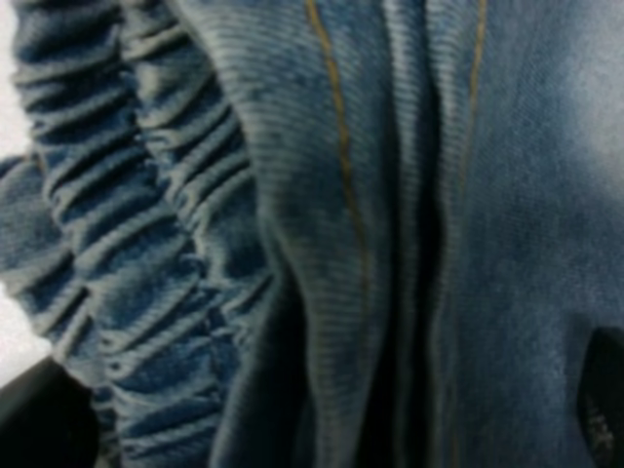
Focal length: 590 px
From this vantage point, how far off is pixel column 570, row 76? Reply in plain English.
The z-distance from the camera to pixel column 570, row 76 is 11.6 centimeters.

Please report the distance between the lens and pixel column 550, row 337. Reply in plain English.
From the lens, pixel column 550, row 337 is about 11.7 centimeters away.

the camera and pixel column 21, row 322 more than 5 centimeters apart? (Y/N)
Y

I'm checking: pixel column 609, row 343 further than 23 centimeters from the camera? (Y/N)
N

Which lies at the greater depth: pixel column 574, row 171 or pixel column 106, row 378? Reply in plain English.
Looking at pixel column 574, row 171 and pixel column 106, row 378, the one further back is pixel column 574, row 171.

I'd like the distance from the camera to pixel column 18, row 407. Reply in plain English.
Measured from the camera, pixel column 18, row 407 is 9.7 centimeters away.

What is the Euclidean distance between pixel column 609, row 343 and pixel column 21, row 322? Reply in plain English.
The 3D distance between pixel column 609, row 343 and pixel column 21, row 322 comes to 10.8 centimeters.

